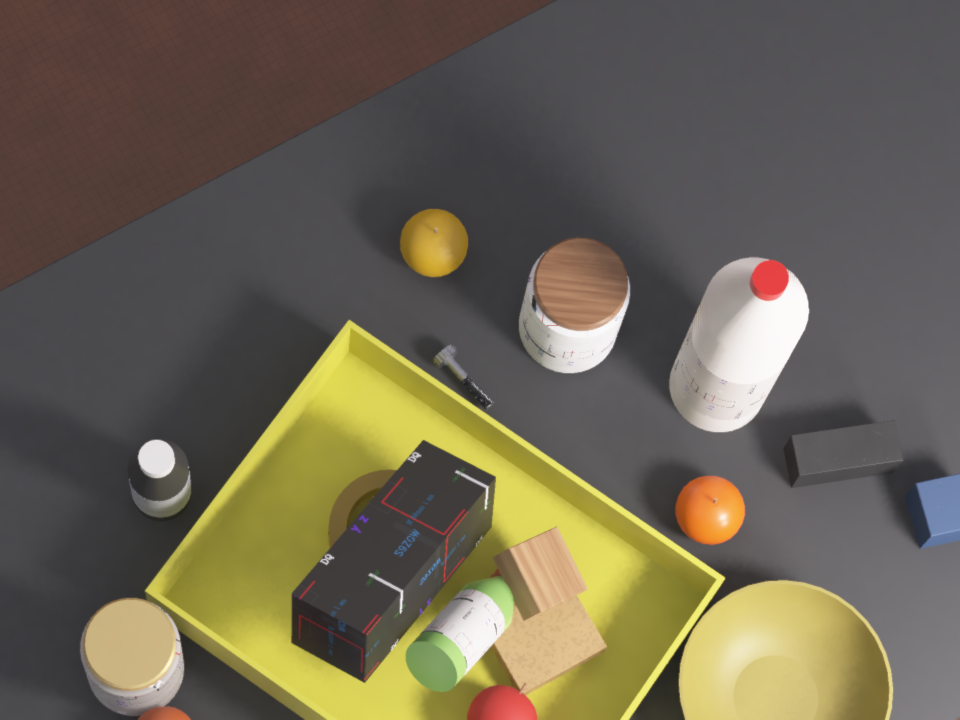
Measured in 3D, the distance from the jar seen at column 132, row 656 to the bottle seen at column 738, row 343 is 0.57 m.
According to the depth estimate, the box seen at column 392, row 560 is 2.49 m from the camera.
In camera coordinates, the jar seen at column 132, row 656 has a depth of 2.49 m.
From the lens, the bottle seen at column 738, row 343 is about 2.47 m away.
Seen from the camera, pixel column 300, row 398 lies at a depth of 2.62 m.
